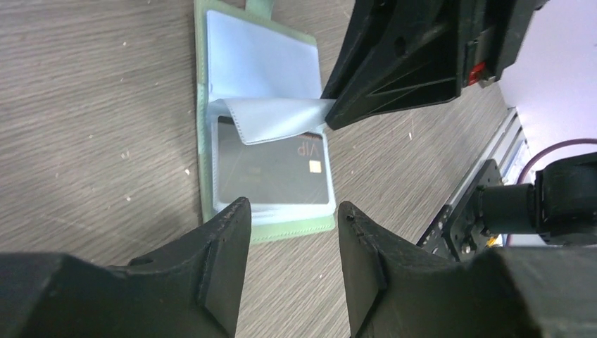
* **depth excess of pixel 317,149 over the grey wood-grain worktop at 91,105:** 0.073 m
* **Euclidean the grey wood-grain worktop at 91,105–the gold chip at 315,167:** 0.140 m
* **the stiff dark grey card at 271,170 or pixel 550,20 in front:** the stiff dark grey card at 271,170
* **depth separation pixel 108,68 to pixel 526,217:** 0.188 m
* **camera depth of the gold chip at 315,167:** 0.223 m
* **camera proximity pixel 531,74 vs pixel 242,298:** pixel 242,298
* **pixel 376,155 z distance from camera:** 0.295 m
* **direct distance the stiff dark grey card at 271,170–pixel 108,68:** 0.106 m
